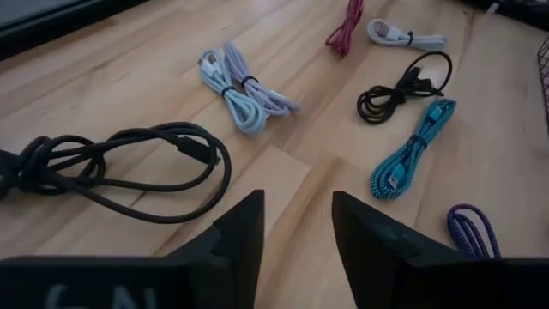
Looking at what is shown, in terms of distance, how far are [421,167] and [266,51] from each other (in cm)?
21.4

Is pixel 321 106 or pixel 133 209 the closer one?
pixel 133 209

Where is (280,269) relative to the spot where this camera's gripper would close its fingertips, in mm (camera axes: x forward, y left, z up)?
(77, 8, -57)

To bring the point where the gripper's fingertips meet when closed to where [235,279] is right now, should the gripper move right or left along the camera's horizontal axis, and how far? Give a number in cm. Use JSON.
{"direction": "left", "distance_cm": 1.9}

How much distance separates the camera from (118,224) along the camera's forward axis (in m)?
0.19

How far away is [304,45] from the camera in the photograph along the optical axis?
352mm

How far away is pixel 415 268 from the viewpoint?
5.5cm

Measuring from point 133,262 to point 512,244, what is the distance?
0.954 ft

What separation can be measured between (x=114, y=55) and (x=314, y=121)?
220 mm

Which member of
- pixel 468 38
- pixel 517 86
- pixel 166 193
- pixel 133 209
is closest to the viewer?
pixel 133 209

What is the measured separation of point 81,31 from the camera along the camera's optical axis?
0.996 feet

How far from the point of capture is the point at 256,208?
8.7 centimetres

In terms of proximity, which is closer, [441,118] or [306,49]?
[441,118]

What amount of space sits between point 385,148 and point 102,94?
271 mm

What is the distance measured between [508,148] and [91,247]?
15.48 inches

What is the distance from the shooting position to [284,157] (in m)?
0.24

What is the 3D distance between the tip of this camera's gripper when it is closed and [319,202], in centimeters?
11.6

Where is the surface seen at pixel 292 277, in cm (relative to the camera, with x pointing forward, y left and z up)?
(18.5, -1.1, -8.0)

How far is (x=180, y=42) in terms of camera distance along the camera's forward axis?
318 mm

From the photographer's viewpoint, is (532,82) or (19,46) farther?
(532,82)

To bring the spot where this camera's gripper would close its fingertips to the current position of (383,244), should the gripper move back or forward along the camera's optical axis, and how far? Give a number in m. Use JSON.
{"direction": "back", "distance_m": 0.044}

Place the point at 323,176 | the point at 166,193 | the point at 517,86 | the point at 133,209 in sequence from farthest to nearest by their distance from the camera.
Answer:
1. the point at 517,86
2. the point at 323,176
3. the point at 166,193
4. the point at 133,209

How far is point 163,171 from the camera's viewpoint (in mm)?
217

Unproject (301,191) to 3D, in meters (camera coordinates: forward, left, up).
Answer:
(0.225, -0.020, -0.028)

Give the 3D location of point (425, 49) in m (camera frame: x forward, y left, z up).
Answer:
(0.391, -0.212, 0.153)

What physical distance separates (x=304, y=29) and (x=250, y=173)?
0.25 metres

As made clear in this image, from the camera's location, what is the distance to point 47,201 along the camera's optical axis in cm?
19.0
